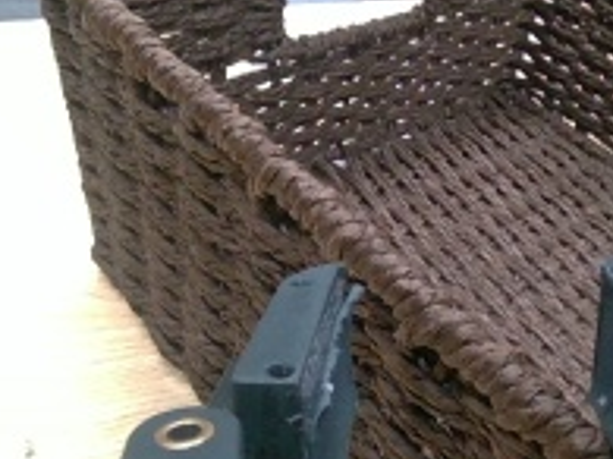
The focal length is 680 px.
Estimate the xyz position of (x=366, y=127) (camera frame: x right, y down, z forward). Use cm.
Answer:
(3.0, -4.9, 33.2)

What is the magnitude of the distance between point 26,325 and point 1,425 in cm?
4.4

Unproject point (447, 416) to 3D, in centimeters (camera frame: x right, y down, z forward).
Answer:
(2.5, 3.3, 11.7)

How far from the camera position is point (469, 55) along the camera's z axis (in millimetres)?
351

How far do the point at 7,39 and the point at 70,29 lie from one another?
23.6 centimetres

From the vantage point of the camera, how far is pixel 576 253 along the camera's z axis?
0.958 feet

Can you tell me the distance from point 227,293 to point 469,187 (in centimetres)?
17.0

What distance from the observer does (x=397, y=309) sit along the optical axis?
0.113 meters

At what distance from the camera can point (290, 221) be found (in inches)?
5.84

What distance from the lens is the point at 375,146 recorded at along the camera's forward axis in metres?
0.339

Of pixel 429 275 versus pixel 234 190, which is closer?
pixel 234 190

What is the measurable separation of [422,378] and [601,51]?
0.287 metres

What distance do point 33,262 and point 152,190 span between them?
10.2 centimetres

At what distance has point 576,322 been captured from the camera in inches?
10.29

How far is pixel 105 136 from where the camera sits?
8.93 inches

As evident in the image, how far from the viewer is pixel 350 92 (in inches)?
12.52

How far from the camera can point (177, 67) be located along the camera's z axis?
0.176 metres

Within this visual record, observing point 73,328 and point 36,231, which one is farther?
point 36,231

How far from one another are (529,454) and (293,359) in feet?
0.135

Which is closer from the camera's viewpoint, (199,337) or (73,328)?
(199,337)

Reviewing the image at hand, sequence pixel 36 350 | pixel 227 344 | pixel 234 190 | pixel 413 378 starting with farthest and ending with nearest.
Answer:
pixel 36 350
pixel 227 344
pixel 234 190
pixel 413 378

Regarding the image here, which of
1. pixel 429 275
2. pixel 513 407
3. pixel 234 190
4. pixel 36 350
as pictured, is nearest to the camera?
pixel 513 407

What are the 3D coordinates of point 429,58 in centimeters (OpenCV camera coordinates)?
(6.1, -8.4, 33.7)
